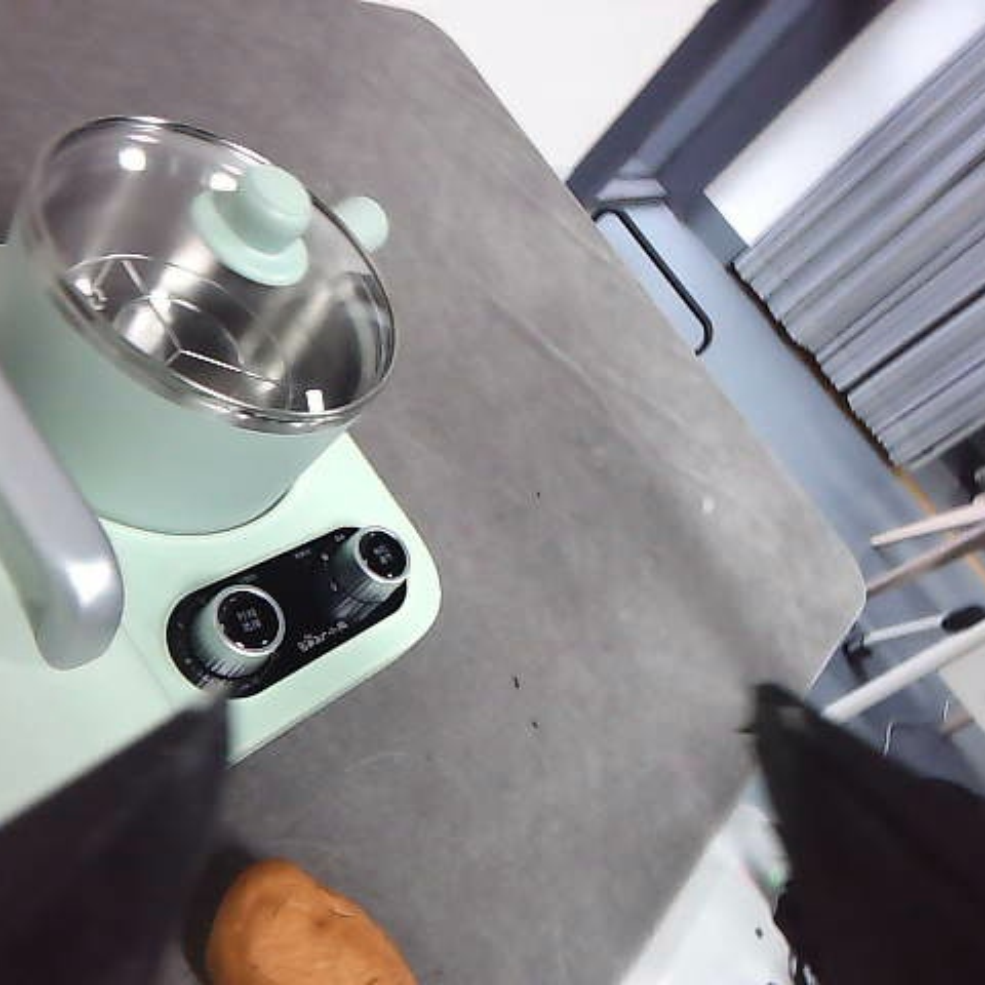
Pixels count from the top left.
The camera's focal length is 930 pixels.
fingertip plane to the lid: 28 cm
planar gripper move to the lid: left 11 cm and up 1 cm
